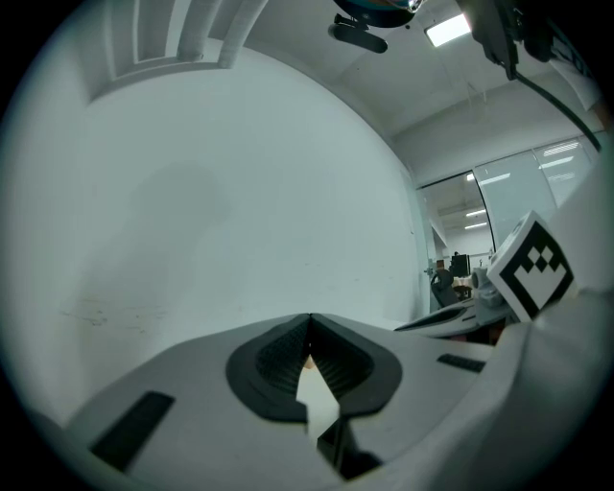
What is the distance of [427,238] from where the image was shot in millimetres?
1432

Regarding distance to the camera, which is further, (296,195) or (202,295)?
(296,195)

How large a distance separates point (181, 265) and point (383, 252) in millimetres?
868

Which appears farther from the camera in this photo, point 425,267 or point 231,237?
point 425,267

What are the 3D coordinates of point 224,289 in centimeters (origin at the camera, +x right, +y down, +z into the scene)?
(-20.4, 10.8, 32.0)

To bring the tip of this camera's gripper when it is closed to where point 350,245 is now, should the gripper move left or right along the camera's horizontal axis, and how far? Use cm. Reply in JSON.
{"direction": "right", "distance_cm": 17.4}

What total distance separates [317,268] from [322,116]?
2.705ft

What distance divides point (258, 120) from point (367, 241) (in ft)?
2.316

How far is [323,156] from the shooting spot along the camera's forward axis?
0.591 m

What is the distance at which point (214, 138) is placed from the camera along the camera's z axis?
332 mm

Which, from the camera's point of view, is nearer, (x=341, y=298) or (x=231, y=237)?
(x=231, y=237)

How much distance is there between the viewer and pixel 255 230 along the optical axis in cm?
38.5

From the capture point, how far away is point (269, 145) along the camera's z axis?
0.440m

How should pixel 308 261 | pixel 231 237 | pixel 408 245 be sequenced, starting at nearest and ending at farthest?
pixel 231 237, pixel 308 261, pixel 408 245

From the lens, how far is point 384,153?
1080mm

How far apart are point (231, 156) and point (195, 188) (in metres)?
0.146

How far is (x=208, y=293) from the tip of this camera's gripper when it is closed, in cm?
31.2

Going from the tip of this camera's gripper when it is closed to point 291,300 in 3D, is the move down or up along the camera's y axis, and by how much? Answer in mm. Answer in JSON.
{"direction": "down", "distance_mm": 114}

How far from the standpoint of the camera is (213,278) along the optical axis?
307 mm

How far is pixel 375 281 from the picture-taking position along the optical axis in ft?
2.245

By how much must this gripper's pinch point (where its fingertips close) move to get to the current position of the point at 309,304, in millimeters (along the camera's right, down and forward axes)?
(-4, 141, 345)

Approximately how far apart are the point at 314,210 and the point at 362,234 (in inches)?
11.38

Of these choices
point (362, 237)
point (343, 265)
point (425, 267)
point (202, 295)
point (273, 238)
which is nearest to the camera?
point (202, 295)

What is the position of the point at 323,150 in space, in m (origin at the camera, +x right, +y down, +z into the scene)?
(0.073, -0.442, 0.599)

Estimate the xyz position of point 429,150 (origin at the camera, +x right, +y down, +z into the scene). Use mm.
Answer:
(1674, -1319, 1430)

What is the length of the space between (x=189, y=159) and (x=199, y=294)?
354 millimetres

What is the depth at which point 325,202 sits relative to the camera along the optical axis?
55.3cm
